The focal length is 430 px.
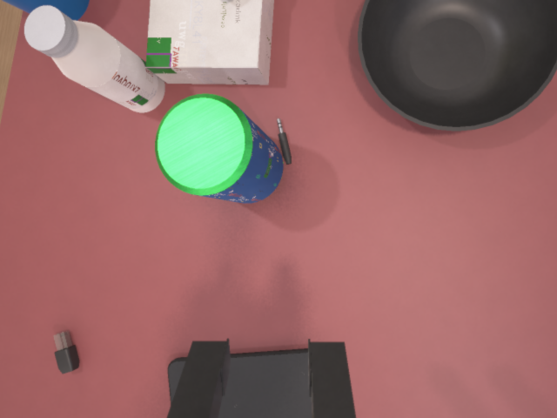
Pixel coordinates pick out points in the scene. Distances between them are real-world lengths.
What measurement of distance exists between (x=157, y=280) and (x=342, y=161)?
0.205 metres

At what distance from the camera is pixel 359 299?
37.2 cm

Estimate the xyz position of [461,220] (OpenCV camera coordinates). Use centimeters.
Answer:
(15.5, 1.0, 35.9)

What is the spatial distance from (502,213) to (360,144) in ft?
0.430

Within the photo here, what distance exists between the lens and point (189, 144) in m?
0.275

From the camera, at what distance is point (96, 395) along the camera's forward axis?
414 millimetres

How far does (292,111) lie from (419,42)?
0.123 metres

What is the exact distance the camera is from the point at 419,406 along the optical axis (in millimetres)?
360

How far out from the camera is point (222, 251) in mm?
396

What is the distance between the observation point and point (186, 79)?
1.293 ft

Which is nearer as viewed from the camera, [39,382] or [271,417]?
[271,417]

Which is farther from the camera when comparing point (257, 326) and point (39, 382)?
point (39, 382)

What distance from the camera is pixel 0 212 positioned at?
439 mm

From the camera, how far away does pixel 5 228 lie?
0.438 metres

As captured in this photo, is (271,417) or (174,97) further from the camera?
(174,97)

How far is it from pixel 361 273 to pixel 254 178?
0.136m

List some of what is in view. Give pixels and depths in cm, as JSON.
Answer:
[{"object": "phone", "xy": [260, 385], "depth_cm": 37.7}, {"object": "box", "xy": [210, 41], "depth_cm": 35.7}, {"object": "plug", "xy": [284, 144], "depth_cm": 38.1}, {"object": "bowl", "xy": [460, 57], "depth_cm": 35.9}, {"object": "bottle", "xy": [94, 59], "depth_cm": 31.3}, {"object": "can", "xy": [217, 151], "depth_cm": 27.2}]

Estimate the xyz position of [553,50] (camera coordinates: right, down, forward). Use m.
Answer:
(0.203, -0.117, 0.313)
